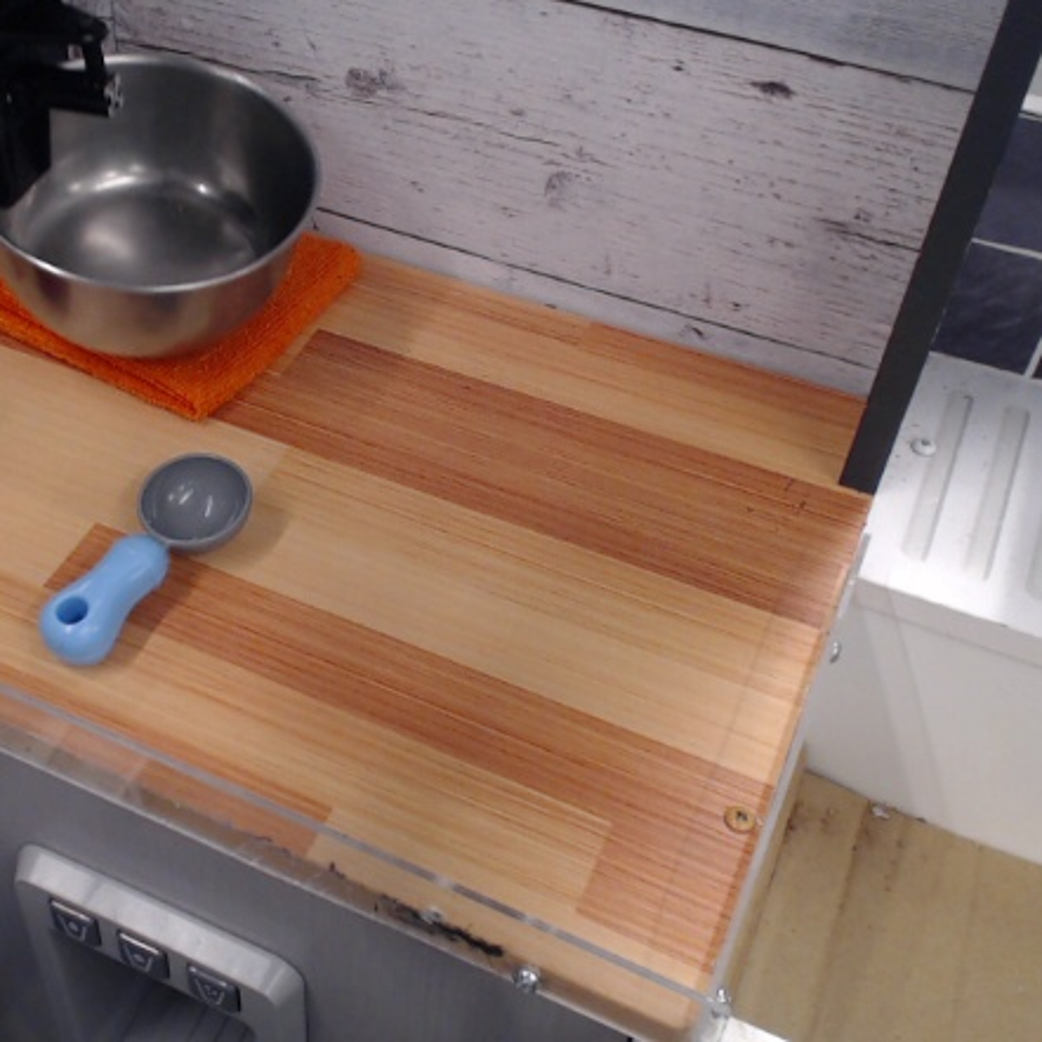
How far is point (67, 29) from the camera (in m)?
0.450
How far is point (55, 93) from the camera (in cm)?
46.7
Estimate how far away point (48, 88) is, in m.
0.467
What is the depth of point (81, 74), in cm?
46.5
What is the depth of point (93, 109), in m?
0.466
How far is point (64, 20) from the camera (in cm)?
45.4
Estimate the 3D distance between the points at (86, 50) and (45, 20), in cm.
1.7
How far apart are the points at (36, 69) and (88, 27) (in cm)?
3.0
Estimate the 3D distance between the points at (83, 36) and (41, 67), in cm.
3.1
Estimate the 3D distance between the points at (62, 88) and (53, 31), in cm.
2.0
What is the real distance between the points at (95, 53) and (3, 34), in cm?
2.9
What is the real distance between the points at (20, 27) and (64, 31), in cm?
1.6
